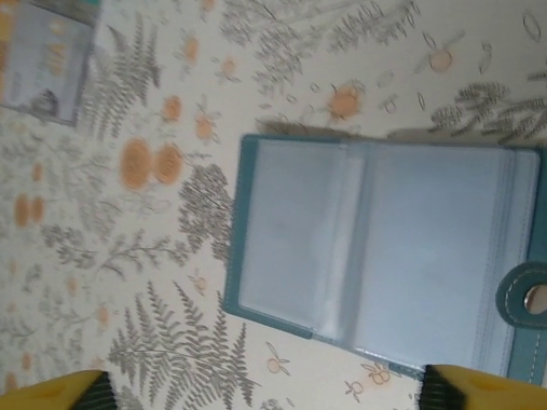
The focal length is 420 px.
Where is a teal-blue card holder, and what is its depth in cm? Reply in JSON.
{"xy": [404, 256], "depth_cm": 18.6}
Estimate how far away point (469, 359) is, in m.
0.168
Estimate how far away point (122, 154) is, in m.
0.341
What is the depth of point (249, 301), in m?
0.242
